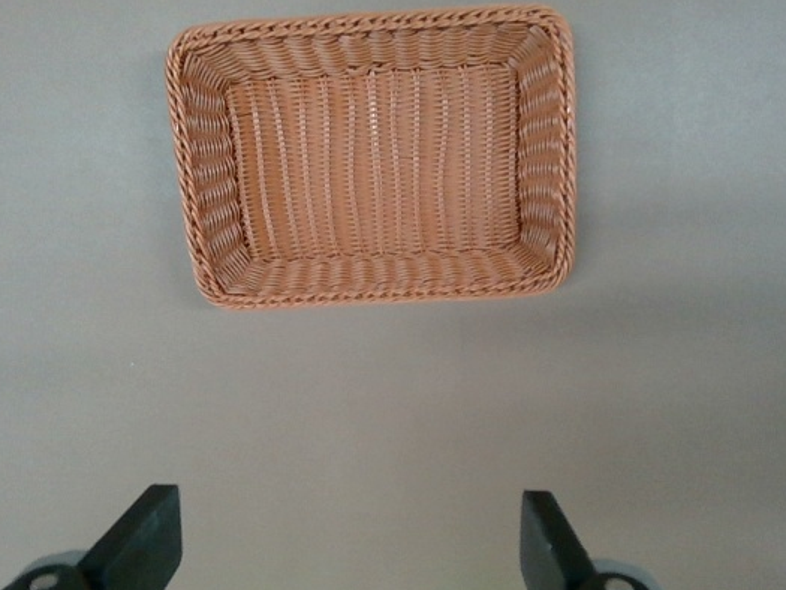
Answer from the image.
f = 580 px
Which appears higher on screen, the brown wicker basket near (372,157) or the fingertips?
the brown wicker basket near (372,157)
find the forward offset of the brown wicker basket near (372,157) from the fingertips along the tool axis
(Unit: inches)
approx. 16 in
